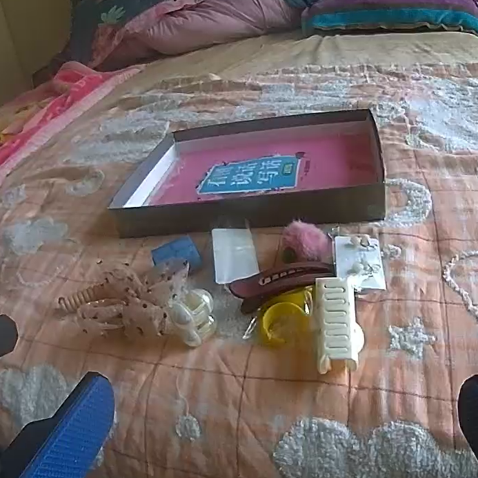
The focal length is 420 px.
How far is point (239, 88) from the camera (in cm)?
83.3
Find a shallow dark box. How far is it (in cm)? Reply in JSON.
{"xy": [345, 202], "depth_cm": 40.4}
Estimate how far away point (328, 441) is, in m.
0.265
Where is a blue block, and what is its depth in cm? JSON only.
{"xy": [181, 248], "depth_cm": 39.0}
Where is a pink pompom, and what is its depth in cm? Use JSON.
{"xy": [303, 242], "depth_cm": 36.7}
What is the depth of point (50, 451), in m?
0.078
